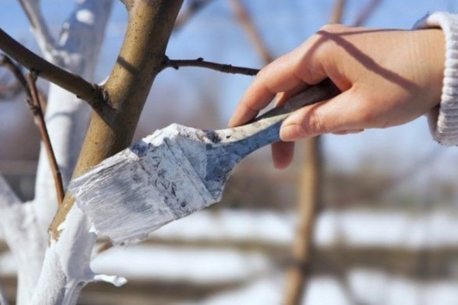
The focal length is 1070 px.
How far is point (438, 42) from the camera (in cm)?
74.6
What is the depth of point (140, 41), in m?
0.77
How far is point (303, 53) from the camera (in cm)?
75.3
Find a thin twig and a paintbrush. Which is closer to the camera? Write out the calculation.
Thin twig: at (44, 134), depth ~ 84.4 cm
Paintbrush: at (175, 170), depth ~ 72.6 cm
Comparison: 72.6 < 84.4
Closer to the camera: paintbrush
